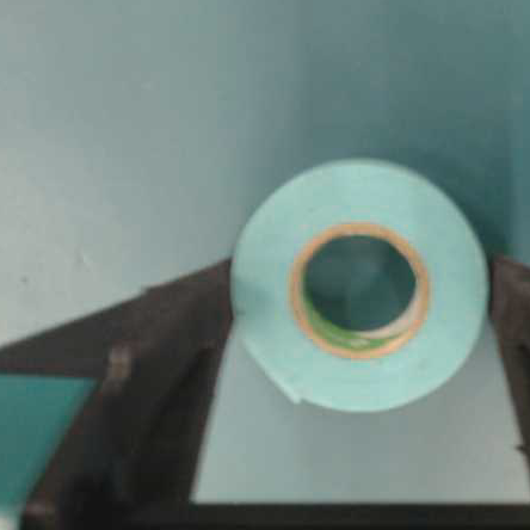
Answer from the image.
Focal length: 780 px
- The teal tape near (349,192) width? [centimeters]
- Roughly 5.2 centimeters
